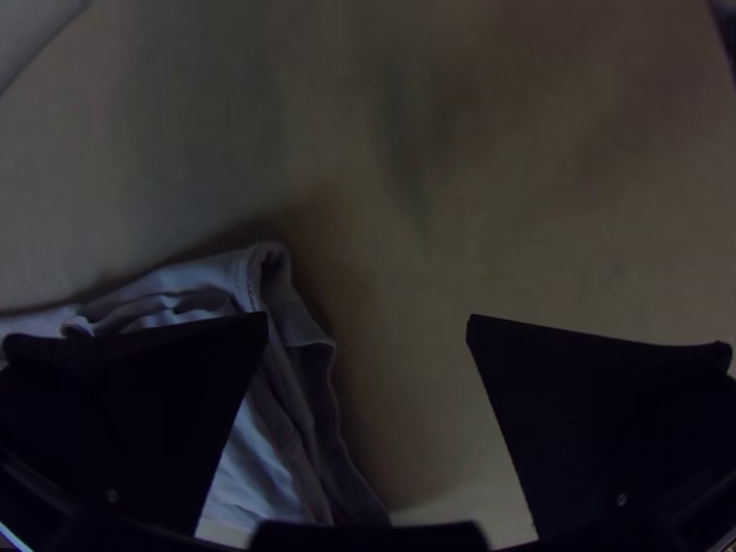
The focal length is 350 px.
What is the true 3D distance from the t-shirt at (272, 481) to the spot at pixel (210, 70)?
Answer: Somewhere around 0.200 m.
Roughly how far is the spot at pixel (264, 261) from the spot at pixel (612, 305) in the actual scene?
Answer: Around 0.173 m.
depth check: the t-shirt at (272, 481) vs the spot at pixel (365, 461), which is farther
Answer: The farther one is the spot at pixel (365, 461).
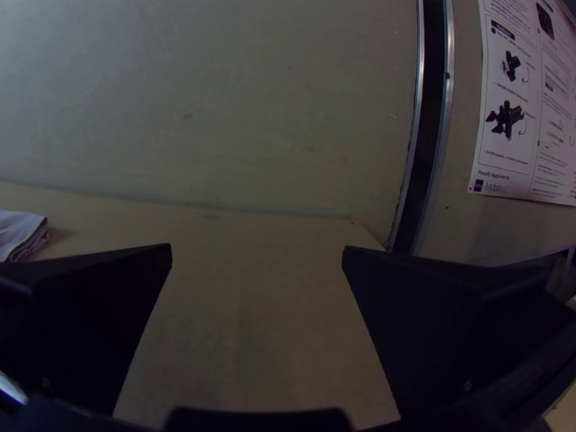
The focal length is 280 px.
What is the true 3D distance from the spot at pixel (222, 158) to the spot at pixel (118, 257)?
Answer: Somewhere around 0.492 m.
Roughly how far is the spot at pixel (454, 79) from the spot at pixel (95, 95) in the actual scene?
Answer: Around 0.835 m.
depth check: the spot at pixel (118, 257) vs the spot at pixel (222, 158), which is farther
Answer: The farther one is the spot at pixel (222, 158).
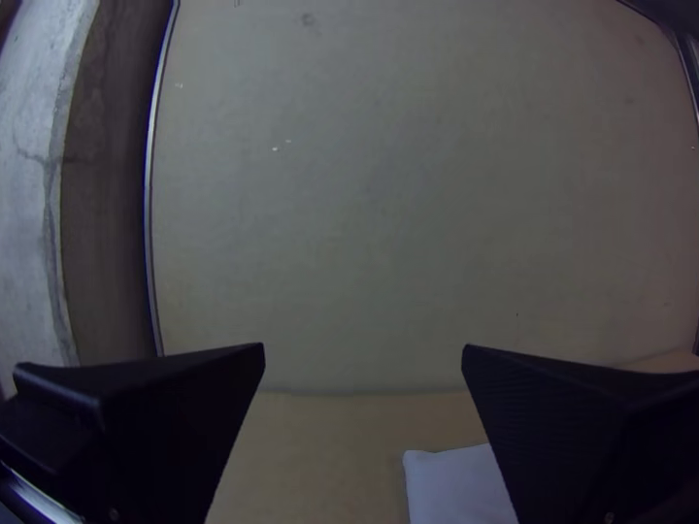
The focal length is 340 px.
What is the true 3D distance from the spot at pixel (199, 220) to the cloth at (452, 485)?
Answer: Somewhere around 0.603 m.
Roughly how far is the spot at pixel (300, 96) from the spot at pixel (268, 462) in the actual scene?
Answer: Around 0.607 m.
depth check: the spot at pixel (199, 220) vs the cloth at (452, 485), which is farther
Answer: The farther one is the spot at pixel (199, 220).
